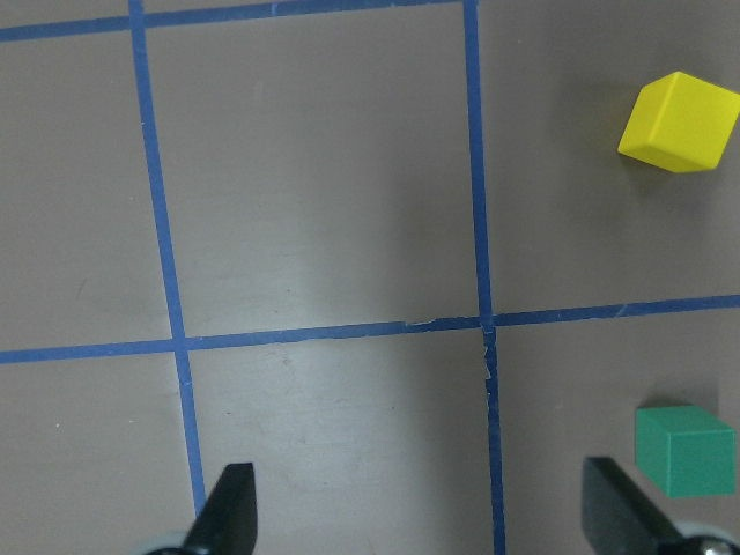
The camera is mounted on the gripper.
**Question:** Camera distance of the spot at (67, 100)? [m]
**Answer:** 0.386 metres.

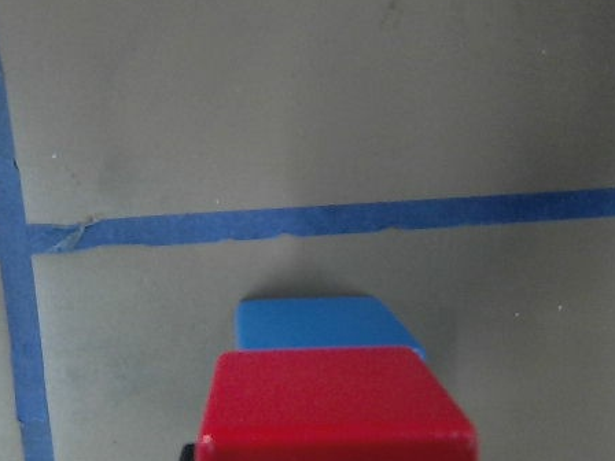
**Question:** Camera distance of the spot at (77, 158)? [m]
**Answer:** 0.194 metres.

